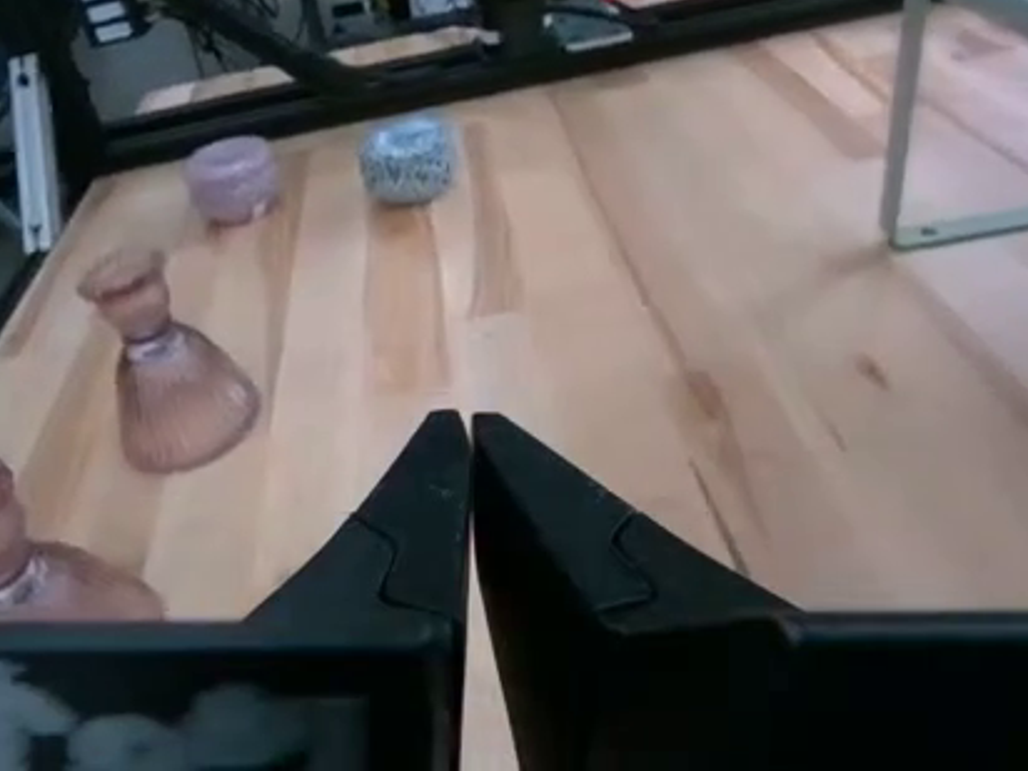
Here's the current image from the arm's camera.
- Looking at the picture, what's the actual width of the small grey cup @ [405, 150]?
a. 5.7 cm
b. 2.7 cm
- a
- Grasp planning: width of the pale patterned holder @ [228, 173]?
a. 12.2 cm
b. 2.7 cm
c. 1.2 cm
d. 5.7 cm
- d
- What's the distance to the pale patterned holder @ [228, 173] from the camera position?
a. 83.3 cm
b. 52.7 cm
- b
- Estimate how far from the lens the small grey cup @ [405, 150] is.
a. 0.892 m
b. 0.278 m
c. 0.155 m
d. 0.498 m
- d
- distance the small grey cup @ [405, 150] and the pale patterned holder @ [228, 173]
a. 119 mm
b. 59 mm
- a
